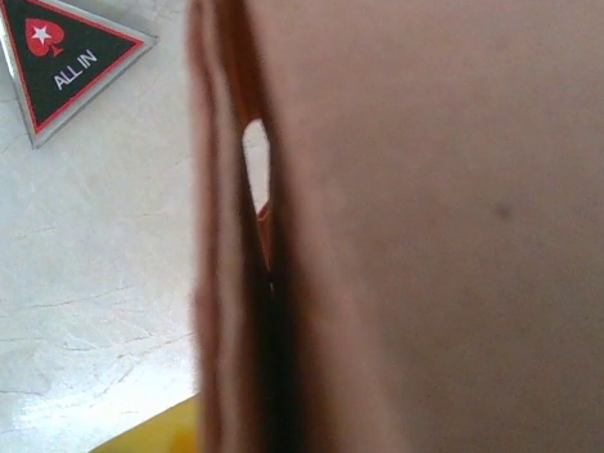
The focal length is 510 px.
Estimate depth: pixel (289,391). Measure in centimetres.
Around 8.1 centimeters.
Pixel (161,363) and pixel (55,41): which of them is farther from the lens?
Pixel (161,363).
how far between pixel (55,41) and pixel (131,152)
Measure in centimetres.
Around 5.4 centimeters.
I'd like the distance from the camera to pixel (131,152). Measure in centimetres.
Around 22.2 centimeters.
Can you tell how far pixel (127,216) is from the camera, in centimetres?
Around 22.7 centimeters.
